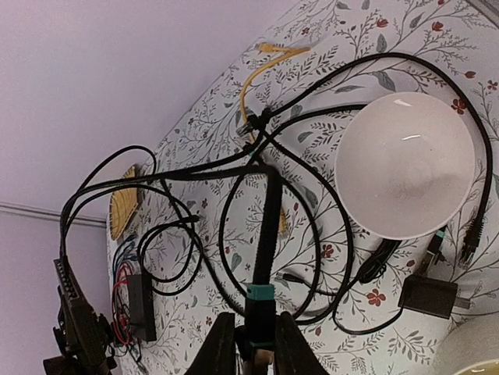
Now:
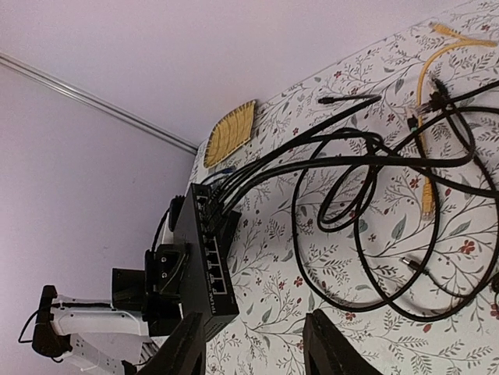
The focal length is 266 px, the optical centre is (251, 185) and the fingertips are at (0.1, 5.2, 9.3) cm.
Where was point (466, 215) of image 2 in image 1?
[317, 222]
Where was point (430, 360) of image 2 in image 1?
[333, 357]
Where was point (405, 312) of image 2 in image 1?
[295, 321]
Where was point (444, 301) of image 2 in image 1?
[322, 301]
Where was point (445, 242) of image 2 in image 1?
[306, 253]
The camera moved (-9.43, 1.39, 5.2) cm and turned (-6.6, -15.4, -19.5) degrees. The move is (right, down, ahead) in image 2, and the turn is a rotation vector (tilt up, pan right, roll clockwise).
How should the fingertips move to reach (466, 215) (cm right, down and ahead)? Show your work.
In image 1: (317, 222)
Lens distortion: too large to triangulate
Depth ≈ 22.0 cm
Right of the camera ≈ 23.3 cm
Down from the camera ≈ 3.2 cm
From the fingertips = (right, down, depth) - fingertips = (23.3, 3.2, 22.0) - (0.1, 5.2, 9.3) = (23.2, -2.0, 12.7) cm
If I closed now, would that point be between the fingertips? no
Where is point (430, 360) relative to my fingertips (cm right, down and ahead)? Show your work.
In image 1: (333, 357)
Lens distortion: too large to triangulate
Depth ≈ 18.9 cm
Right of the camera ≈ 18.6 cm
Down from the camera ≈ 18.0 cm
From the fingertips = (right, down, depth) - fingertips = (18.6, 18.0, 18.9) - (0.1, 5.2, 9.3) = (18.5, 12.8, 9.6) cm
If I closed now, would that point be between the fingertips? no
